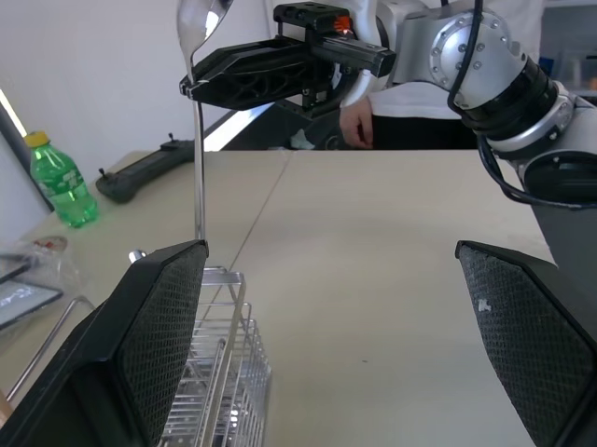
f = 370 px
Seen from the camera, which is farther off, the black controller or the green bottle?
A: the green bottle
B: the black controller
Answer:
B
Let me know whether the green bottle exceeds 2 inches in width.
A: No
B: Yes
Answer:
B
how big is the green bottle lengthwise
A: 3.9 inches
B: 6.3 inches
Answer:
B
